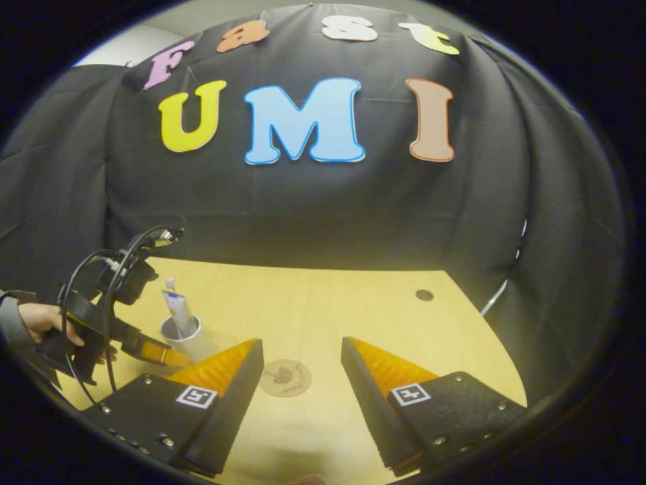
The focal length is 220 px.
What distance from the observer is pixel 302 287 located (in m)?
0.569

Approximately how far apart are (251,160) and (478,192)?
694 millimetres

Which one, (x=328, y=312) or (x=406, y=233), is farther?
(x=406, y=233)

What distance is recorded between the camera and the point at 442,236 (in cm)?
60.8

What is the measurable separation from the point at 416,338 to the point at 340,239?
0.387 meters

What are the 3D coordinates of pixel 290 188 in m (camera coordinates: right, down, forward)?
(-0.093, -0.178, 0.608)

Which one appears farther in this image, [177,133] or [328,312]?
[177,133]

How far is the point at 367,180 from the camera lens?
571 millimetres

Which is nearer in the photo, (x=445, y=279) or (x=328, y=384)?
(x=328, y=384)

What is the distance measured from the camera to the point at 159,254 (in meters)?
0.737

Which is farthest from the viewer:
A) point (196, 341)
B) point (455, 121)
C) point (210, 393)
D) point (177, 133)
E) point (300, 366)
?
point (177, 133)

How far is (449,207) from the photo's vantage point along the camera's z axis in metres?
0.566

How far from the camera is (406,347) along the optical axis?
361mm

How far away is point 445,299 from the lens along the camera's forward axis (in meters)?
0.513

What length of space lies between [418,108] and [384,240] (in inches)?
18.37

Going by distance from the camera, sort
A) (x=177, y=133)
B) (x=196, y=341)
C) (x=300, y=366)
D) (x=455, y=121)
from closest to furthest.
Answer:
(x=196, y=341), (x=300, y=366), (x=455, y=121), (x=177, y=133)

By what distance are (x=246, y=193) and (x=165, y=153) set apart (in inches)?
15.80

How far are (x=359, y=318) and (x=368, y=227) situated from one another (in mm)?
305

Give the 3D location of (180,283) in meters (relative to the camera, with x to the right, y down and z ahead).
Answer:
(-0.427, 0.138, 0.537)

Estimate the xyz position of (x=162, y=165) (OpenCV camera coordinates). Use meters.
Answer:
(-0.594, -0.340, 0.596)

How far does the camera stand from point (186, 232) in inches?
27.19

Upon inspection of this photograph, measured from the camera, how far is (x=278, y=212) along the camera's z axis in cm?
63.9

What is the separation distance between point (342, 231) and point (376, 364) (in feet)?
1.802
